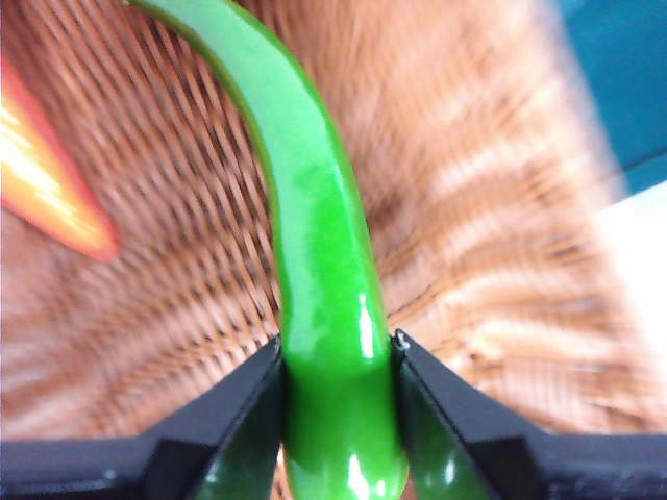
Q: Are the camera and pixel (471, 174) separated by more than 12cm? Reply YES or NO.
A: YES.
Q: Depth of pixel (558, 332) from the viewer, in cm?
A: 15.1cm.
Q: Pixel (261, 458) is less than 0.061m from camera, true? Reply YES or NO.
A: NO.
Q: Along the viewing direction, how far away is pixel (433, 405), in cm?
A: Looks like 9.2cm.
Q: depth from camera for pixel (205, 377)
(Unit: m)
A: The camera is 0.176m from pixel (205, 377).
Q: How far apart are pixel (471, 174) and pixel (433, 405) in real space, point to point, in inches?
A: 3.3in
